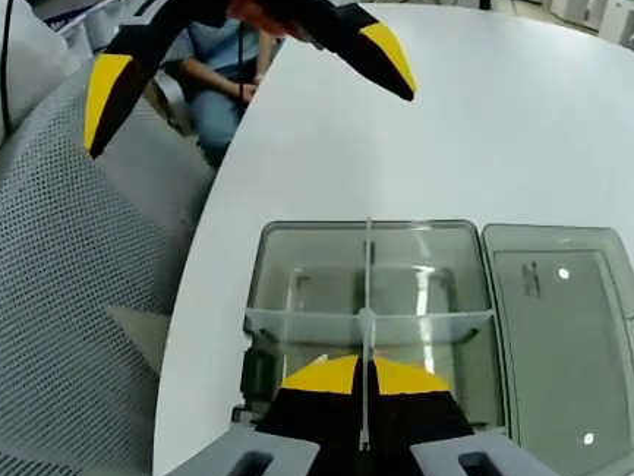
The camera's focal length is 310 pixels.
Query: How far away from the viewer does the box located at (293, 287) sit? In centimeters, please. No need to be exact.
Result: About 19 cm
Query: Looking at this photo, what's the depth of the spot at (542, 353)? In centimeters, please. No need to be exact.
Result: About 12 cm
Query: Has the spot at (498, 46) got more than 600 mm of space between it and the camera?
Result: Nope
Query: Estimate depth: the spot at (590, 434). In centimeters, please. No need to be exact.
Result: About 9 cm
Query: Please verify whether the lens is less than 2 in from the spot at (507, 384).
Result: Nope
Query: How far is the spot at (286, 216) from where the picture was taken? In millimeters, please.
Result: About 228 mm
